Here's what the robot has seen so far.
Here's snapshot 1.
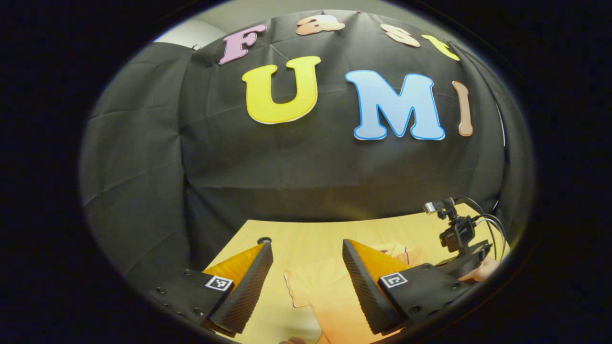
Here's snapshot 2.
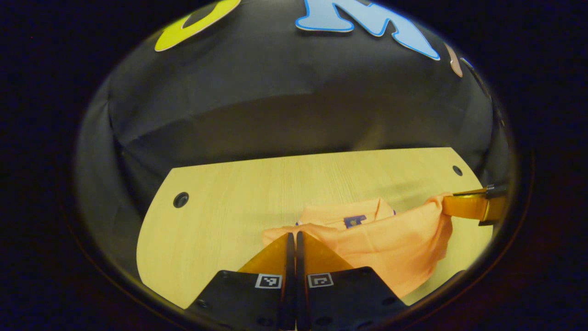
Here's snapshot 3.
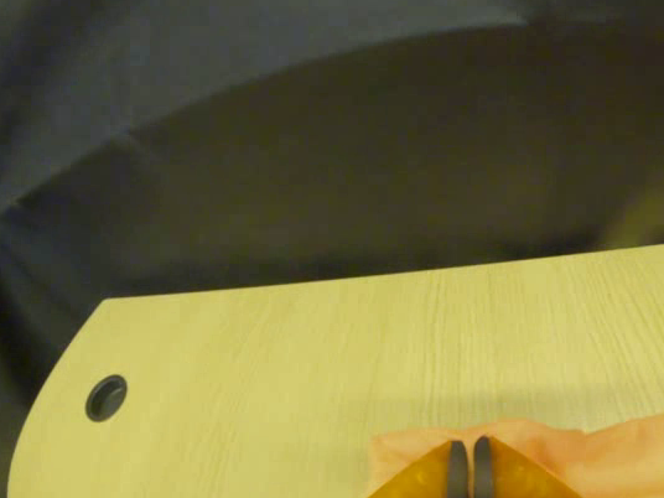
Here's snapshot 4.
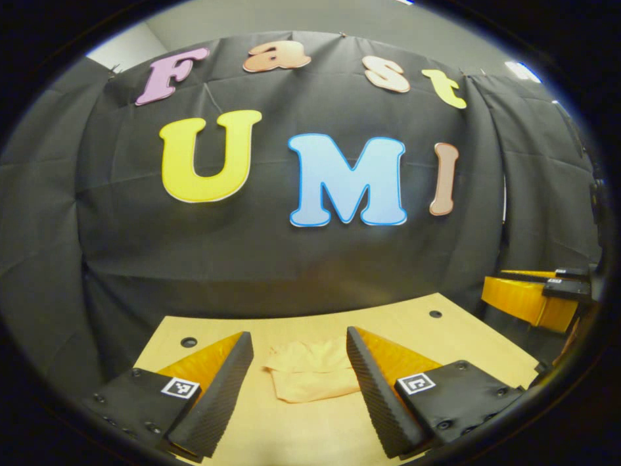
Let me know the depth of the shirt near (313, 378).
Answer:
0.420 m
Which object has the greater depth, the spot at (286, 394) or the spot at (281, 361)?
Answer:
The spot at (281, 361)
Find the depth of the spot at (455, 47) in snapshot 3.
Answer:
0.204 m
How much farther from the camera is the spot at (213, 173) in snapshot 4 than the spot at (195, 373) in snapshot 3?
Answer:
0.326 m
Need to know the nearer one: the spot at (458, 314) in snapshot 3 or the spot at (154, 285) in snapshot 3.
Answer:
The spot at (458, 314) in snapshot 3
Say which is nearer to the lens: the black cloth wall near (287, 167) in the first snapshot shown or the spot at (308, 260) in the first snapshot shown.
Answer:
The spot at (308, 260) in the first snapshot shown
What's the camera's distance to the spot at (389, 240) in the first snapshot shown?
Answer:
0.451 m
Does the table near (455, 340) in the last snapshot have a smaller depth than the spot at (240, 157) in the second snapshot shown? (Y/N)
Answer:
N
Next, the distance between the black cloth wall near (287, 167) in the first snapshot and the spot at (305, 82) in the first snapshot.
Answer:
0.418 m
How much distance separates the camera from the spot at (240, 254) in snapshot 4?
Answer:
0.660 m
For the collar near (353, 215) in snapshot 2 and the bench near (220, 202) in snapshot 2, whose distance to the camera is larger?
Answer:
The bench
